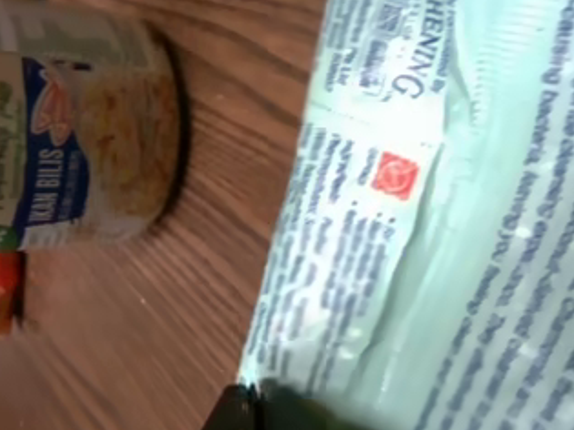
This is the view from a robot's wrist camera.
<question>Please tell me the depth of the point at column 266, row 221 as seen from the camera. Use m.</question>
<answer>0.133 m.</answer>
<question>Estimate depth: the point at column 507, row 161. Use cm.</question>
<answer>6.2 cm.</answer>
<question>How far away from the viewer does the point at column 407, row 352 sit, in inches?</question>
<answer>2.9 in.</answer>
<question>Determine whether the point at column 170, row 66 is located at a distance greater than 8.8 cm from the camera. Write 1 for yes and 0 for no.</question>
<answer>1</answer>
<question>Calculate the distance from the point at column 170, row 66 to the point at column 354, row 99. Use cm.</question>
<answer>9.2 cm.</answer>
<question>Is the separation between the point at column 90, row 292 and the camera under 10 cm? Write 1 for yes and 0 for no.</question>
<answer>0</answer>
